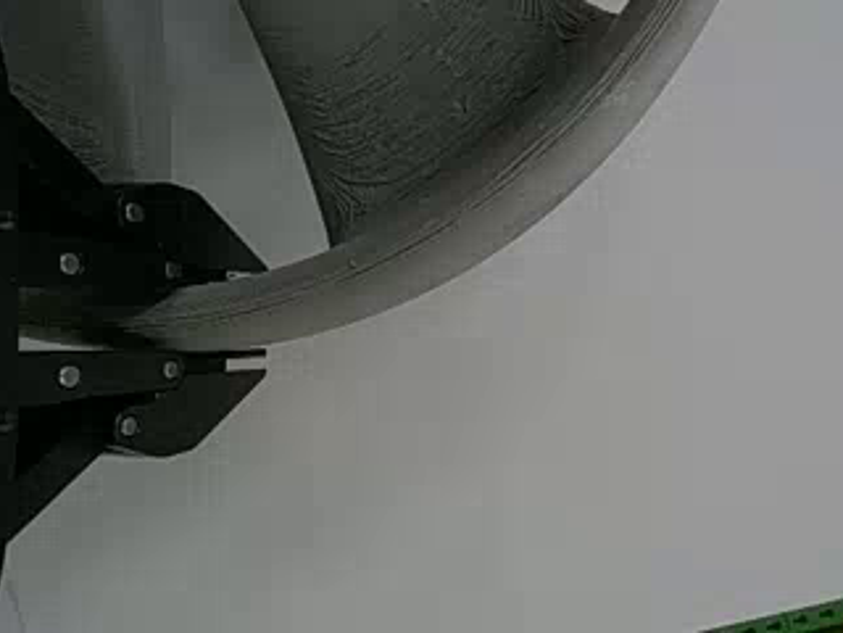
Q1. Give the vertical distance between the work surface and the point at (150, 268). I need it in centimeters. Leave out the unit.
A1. 11.0

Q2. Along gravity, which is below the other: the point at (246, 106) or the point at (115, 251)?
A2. point at (246, 106)

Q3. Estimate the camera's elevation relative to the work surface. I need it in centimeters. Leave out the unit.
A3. 21.5

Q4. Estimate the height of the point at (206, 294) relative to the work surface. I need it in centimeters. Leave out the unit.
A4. 10.9

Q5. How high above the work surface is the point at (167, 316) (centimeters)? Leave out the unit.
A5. 10.9

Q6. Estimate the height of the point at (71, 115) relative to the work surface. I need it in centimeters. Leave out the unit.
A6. 8.0

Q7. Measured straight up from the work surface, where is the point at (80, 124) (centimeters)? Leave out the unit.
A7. 7.9

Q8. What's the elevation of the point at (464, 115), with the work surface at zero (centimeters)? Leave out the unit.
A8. 8.5

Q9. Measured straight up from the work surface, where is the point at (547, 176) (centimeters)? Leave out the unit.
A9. 10.8

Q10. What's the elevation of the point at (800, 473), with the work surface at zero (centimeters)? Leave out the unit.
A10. 0.0

